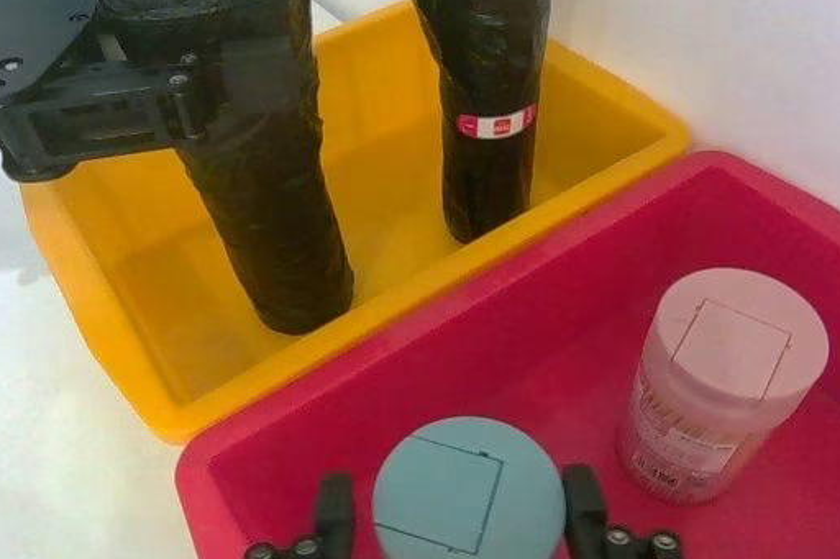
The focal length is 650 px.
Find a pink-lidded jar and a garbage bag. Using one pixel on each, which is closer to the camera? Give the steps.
Pink-lidded jar: pixel (717, 382), depth ≈ 18.1 cm
Garbage bag: pixel (258, 171), depth ≈ 21.5 cm
Compare the depths: 18.1 < 21.5
Closer to the camera: pink-lidded jar
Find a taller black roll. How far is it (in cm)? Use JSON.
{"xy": [488, 89], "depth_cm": 24.9}
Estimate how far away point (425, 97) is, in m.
0.376
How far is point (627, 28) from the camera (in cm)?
27.7
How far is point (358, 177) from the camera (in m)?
0.362
